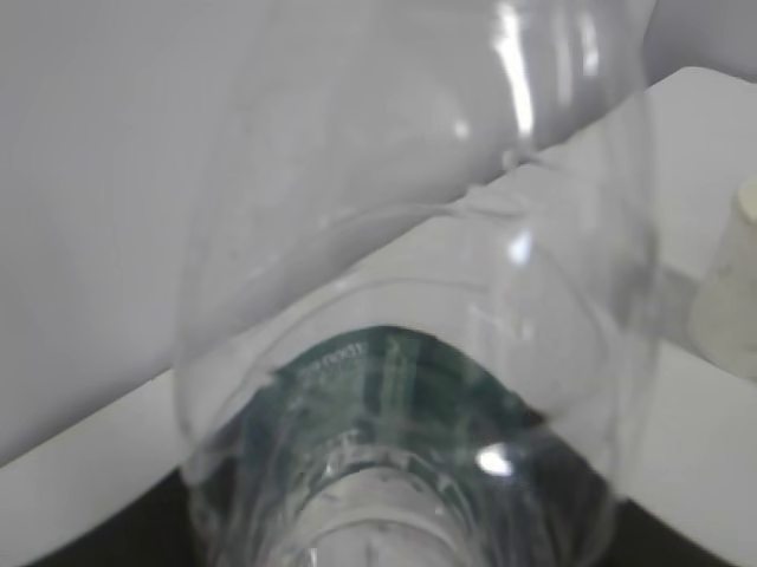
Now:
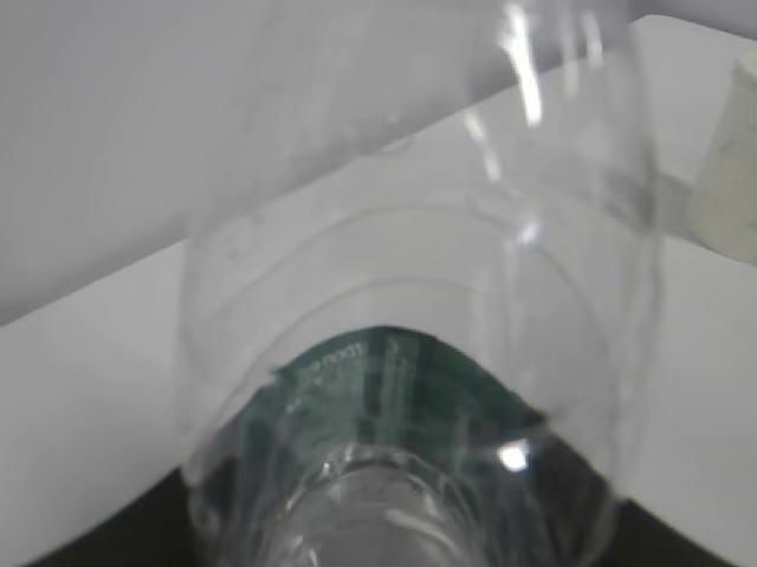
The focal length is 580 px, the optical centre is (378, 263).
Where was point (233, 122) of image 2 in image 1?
[260, 239]
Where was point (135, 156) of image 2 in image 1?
[171, 284]
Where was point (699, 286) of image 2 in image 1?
[693, 406]
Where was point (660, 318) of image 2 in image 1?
[650, 443]
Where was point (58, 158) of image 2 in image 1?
[105, 299]
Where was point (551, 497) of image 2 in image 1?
on the gripper
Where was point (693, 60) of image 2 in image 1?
[722, 125]
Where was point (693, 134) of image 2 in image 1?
[710, 219]
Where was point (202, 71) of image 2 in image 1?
[233, 205]
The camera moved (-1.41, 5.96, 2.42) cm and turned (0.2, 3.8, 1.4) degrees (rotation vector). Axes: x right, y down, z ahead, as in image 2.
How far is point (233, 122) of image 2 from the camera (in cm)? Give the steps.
Match in image 1: (260, 239)
Lens distortion: small
Corrected for the turn = (260, 239) rotated by (-0.2, -3.8, -1.4) degrees = (219, 244)
Shift in y = 244 - 122 = 122 px
Pixels from centre = 244 - 263 = -19 px
Depth = (focal length · move down - pixels from centre · move ahead) / shift = (580 · 5.96 - (-19) · 2.42) / 122 = (3456.8 - (-45.98)) / 122 = 3502.78 / 122 = 28.7 cm
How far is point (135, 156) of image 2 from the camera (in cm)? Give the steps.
Match in image 1: (171, 284)
Lens distortion: small
Corrected for the turn = (171, 284) rotated by (-0.2, -3.8, -1.4) degrees = (127, 292)
Shift in y = 292 - 156 = 136 px
Pixels from centre = 292 - 263 = 29 px
Depth = (focal length · move down - pixels from centre · move ahead) / shift = (580 · 5.96 - 29 · 2.42) / 136 = (3456.8 - 70.18) / 136 = 3386.62 / 136 = 24.9 cm
